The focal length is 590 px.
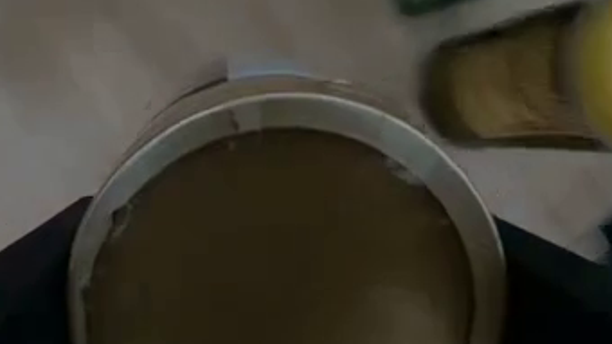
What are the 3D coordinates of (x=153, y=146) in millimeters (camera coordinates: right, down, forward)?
(-21, -3, 79)

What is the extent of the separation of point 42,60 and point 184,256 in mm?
320

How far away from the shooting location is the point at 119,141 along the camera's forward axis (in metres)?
0.367

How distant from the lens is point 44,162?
0.357 meters

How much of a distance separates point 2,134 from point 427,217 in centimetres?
33.8

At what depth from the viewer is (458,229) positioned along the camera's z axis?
8.6 cm

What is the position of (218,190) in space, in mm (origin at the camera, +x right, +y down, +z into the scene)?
(-12, 2, 82)

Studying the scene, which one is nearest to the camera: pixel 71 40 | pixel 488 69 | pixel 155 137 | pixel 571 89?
pixel 155 137

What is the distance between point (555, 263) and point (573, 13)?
0.477ft

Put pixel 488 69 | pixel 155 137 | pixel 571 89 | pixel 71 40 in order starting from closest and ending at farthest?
pixel 155 137 < pixel 571 89 < pixel 488 69 < pixel 71 40

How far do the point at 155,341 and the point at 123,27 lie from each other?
0.318 m

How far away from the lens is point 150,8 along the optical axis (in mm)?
367

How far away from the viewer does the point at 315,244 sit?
8.5 centimetres

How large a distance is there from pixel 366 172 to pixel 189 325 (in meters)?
0.033

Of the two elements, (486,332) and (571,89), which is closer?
(486,332)

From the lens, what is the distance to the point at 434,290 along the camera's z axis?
0.287ft

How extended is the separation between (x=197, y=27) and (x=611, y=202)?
0.910 feet

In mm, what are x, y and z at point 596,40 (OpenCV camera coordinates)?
(83, -39, 182)

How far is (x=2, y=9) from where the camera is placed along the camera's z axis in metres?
0.345

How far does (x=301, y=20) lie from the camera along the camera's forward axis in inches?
15.30

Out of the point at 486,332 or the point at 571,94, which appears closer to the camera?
the point at 486,332

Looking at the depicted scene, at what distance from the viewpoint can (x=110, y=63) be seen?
14.29 inches

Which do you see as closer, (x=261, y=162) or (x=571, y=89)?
(x=261, y=162)
